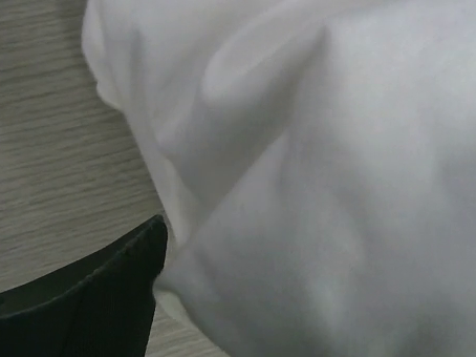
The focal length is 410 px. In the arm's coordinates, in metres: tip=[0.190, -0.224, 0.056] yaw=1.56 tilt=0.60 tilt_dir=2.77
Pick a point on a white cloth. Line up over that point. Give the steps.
White cloth: pixel (369, 110)
Going straight down, the gripper lands at: (251, 188)
Error right in the image ≈ 0.000 m
Error up in the image ≈ 0.053 m
Image right, in the arm's axes = (cos(yaw), sin(yaw)) = (cos(1.56), sin(1.56)) = (0.011, 1.000)
Image up, in the arm's axes = (-sin(yaw), cos(yaw)) = (-1.000, 0.011)
Move = error right · image right + error up · image up = 0.000 · (0.011, 1.000) + 0.053 · (-1.000, 0.011) = (-0.053, 0.001) m
Goal = tip + move = (0.190, -0.224) + (-0.053, 0.001) = (0.137, -0.223) m
Distance to move = √((-0.053)² + 0.001²) = 0.053 m
Lined up before the move (within 0.02 m)? 0.053 ≥ 0.02, so no
